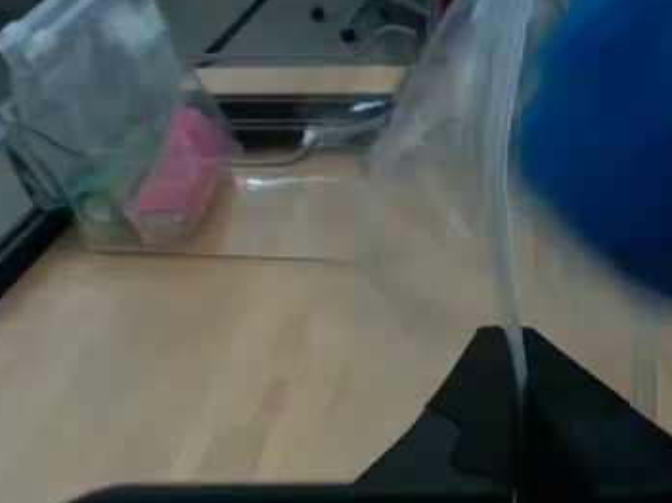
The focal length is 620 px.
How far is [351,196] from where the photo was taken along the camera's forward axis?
48.1 cm

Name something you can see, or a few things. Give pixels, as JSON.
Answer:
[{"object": "clear bag", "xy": [475, 129]}]

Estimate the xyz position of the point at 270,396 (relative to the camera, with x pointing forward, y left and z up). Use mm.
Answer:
(344, 33, -78)

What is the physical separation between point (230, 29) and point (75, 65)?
111.55 inches

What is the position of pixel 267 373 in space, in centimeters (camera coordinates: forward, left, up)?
(35.8, 3.7, -6.8)

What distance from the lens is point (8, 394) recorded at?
1.240 feet

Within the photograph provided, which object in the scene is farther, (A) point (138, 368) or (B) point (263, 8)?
(B) point (263, 8)

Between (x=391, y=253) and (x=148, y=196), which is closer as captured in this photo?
(x=391, y=253)

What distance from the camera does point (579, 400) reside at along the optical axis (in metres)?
0.07

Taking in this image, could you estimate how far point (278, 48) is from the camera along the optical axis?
9.264 feet

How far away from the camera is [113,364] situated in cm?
38.3

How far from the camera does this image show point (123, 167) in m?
0.44

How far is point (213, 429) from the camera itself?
13.18 inches

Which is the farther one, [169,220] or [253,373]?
[169,220]

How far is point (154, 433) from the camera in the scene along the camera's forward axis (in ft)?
1.11

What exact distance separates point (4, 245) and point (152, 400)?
18.7 cm

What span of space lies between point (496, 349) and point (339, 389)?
0.843 feet

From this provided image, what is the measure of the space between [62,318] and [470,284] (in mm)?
257
